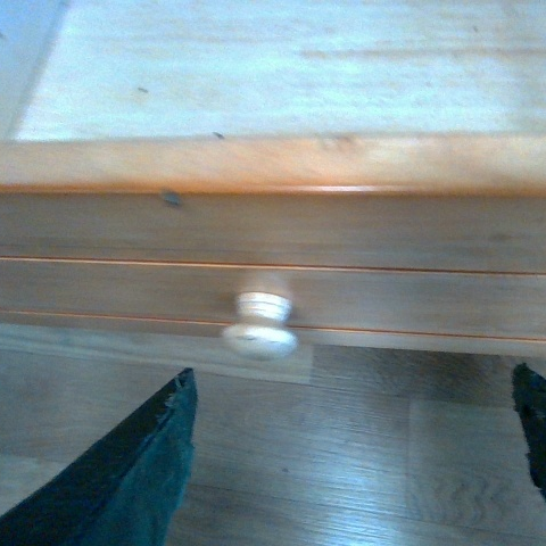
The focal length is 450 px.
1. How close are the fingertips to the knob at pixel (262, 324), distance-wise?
53 millimetres
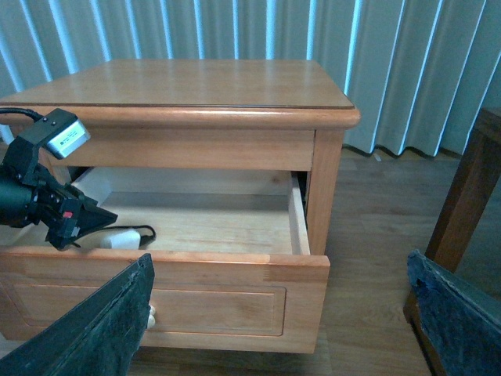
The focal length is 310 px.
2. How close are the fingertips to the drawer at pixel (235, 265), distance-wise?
196 millimetres
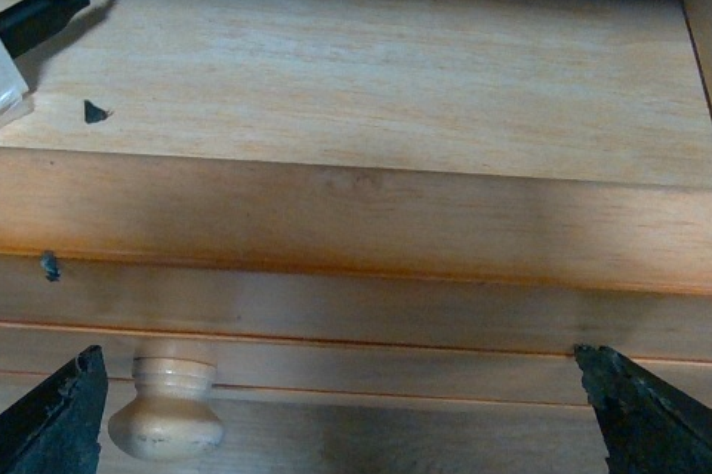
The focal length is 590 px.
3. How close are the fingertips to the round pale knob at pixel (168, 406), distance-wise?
35 millimetres
